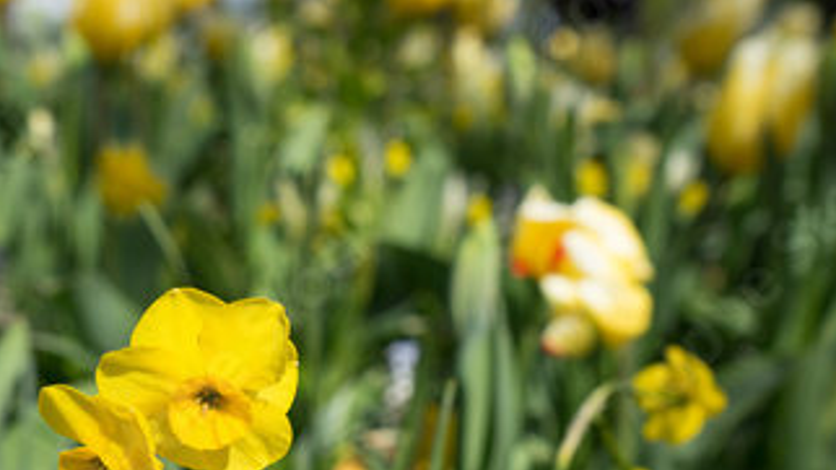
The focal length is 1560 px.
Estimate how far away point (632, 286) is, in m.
0.56
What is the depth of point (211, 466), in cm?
36.0
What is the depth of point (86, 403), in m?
0.35
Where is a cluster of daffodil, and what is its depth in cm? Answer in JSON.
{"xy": [188, 424], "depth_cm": 35.3}
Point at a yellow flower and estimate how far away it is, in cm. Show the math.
Position in the image: (209, 380)
Edge pixels: (141, 323), (289, 445)
Apparent span = sqrt((289 - 141)**2 + (445 - 323)**2) = 192 px
Actual span ~ 4.4 cm
Depth = focal length * actual span / apparent span = 1560 * 4.4 / 192 = 35.8 cm
